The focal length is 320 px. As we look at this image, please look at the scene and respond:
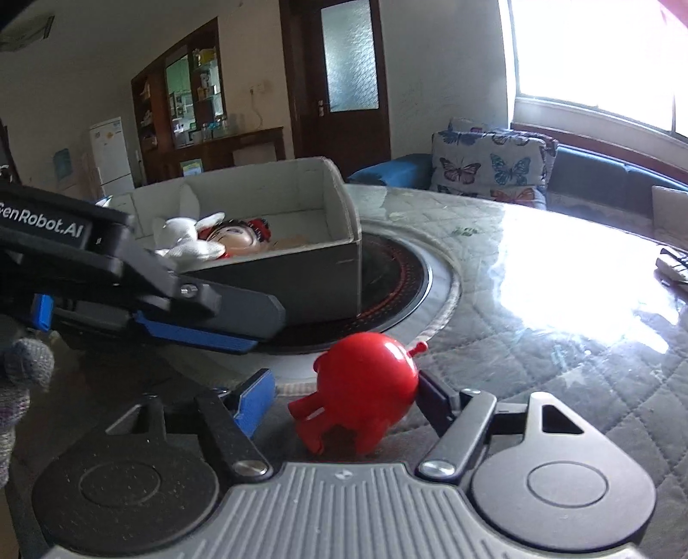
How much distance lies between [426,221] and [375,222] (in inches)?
2.84

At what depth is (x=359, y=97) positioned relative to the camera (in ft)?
7.237

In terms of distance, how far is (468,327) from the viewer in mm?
229

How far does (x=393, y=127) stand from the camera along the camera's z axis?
6.231 feet

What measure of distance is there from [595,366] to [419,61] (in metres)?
2.073

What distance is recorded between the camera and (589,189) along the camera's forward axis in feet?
4.233

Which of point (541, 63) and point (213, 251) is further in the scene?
point (541, 63)

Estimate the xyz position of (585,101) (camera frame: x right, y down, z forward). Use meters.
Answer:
(1.847, -1.527, 1.576)

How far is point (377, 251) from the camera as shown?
1.170 ft

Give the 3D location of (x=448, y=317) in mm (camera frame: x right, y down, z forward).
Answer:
(80, 14, 242)

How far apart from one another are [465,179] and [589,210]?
75.3 centimetres

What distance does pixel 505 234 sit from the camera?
1.244 feet

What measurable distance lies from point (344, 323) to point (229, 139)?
2.272 meters

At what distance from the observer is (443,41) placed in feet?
4.587

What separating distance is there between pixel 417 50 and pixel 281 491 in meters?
2.200

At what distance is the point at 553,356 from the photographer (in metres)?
0.193

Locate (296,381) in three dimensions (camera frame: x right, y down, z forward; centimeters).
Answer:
(-3.1, 5.1, 19.7)

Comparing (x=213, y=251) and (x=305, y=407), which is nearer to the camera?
(x=305, y=407)

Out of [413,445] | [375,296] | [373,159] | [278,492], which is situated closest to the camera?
[278,492]

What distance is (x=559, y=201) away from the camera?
1.410m

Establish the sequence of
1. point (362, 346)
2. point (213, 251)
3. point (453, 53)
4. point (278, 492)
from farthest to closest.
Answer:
point (453, 53), point (213, 251), point (362, 346), point (278, 492)

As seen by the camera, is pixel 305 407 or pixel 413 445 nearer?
pixel 305 407

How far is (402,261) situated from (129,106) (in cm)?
500.9
